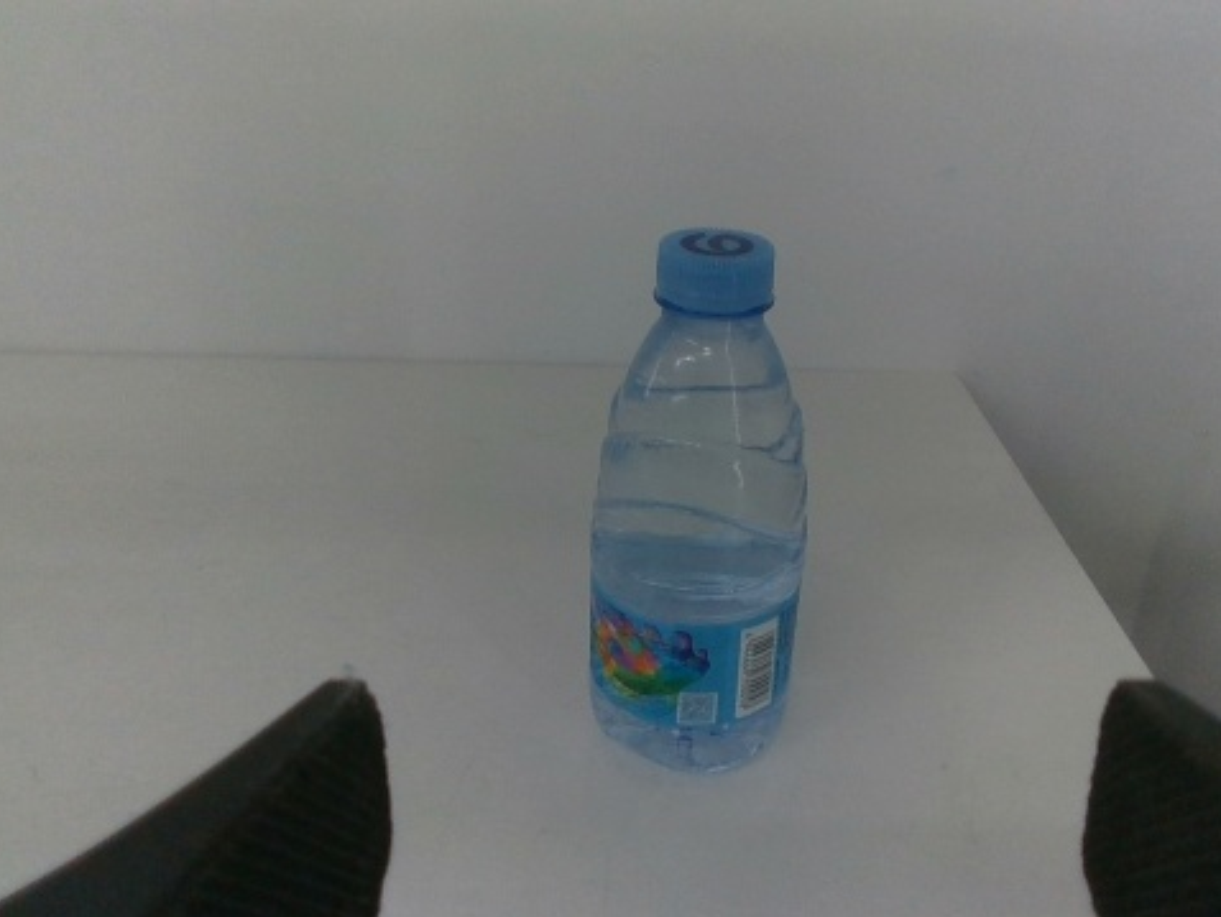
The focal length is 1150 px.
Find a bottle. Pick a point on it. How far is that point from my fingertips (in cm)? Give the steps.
Where the fingertips would meet: at (734, 777), depth ≈ 11.9 cm
Bottle: at (698, 499), depth ≈ 32.4 cm
Forward = object depth - fingertip depth = 32.4 - 11.9 = 20.5 cm
Right of the fingertips ≈ 0.3 cm
Down from the fingertips ≈ -2.3 cm
Total distance = √(forward² + right² + down²) = √(20.5² + 0.3² + (-2.3)²) = 20.6 cm
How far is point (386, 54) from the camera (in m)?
0.551
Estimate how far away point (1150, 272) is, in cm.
62.4
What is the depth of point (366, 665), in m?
0.405
